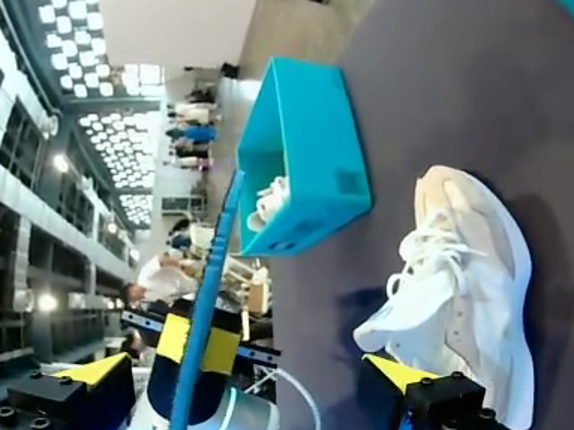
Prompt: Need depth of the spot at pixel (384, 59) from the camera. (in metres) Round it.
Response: 0.45

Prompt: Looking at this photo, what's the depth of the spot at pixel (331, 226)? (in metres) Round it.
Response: 0.58

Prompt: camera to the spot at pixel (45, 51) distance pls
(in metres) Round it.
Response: 4.43

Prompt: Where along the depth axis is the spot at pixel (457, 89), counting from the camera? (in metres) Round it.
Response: 0.32

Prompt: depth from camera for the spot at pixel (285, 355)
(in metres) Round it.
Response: 0.84

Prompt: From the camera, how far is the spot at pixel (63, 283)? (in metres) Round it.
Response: 5.71

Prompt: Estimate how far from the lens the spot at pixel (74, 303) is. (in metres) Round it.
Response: 5.93

